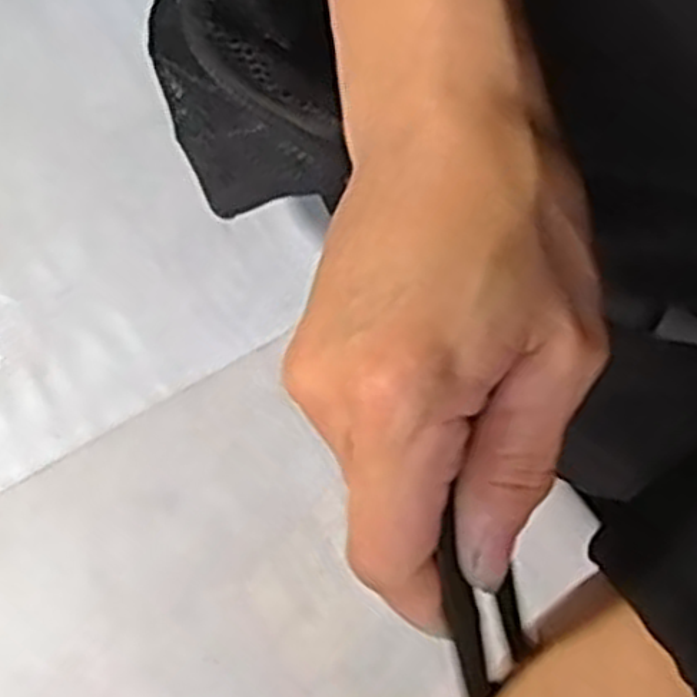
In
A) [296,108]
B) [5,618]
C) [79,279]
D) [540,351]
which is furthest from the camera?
[79,279]

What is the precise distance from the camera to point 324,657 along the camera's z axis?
47.4 cm

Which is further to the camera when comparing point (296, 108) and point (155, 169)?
point (155, 169)

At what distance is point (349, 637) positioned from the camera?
18.75 inches

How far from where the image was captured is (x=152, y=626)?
1.550 feet

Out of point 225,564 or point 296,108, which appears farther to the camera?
point 225,564

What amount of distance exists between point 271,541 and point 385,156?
11.83 inches

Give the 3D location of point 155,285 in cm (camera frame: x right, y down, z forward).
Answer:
(-10.0, -3.2, 51.4)

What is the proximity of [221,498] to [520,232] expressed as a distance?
321mm

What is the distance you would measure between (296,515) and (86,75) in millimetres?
265

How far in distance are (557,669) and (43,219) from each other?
1.262 ft

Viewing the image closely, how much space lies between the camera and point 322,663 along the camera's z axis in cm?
47.3

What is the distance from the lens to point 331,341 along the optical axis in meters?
0.208

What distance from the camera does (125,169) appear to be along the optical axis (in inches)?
20.89

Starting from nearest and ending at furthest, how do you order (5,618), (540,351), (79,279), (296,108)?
(540,351) < (296,108) < (5,618) < (79,279)

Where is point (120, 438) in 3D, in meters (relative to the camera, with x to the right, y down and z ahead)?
(-0.114, 0.045, 0.493)

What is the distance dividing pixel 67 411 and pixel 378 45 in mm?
313

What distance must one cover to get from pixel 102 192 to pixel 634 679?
1.284ft

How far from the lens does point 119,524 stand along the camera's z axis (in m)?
0.483

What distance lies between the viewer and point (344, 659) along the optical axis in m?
0.473

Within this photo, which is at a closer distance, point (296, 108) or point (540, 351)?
point (540, 351)

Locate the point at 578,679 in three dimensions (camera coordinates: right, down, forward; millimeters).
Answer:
(53, 76, 229)

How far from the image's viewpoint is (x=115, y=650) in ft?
1.529
